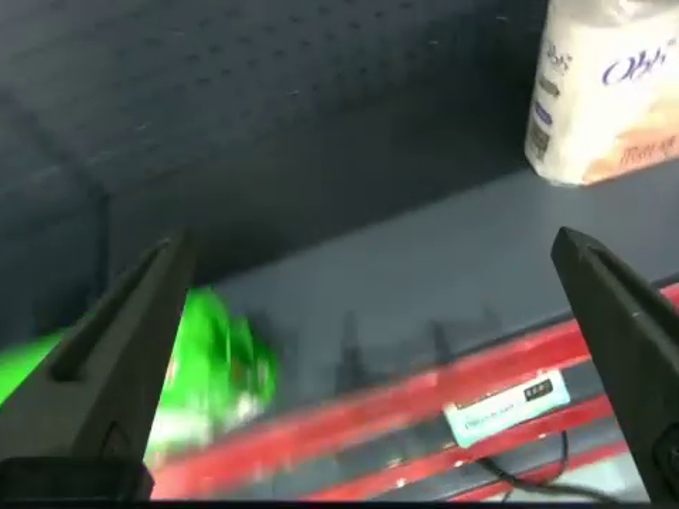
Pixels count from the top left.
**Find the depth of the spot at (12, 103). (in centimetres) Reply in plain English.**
The spot at (12, 103) sits about 43.2 centimeters away.

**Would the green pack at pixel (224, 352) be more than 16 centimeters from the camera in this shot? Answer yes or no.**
Yes.

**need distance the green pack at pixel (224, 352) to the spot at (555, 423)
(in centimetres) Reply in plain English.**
That's roughly 58.8 centimeters.

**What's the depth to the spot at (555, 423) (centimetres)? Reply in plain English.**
67.6 centimeters, roughly.

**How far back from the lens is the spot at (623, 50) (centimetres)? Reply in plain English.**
About 27.5 centimeters from the camera.

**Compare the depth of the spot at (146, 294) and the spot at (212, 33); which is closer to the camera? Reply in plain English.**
Going with the spot at (146, 294).

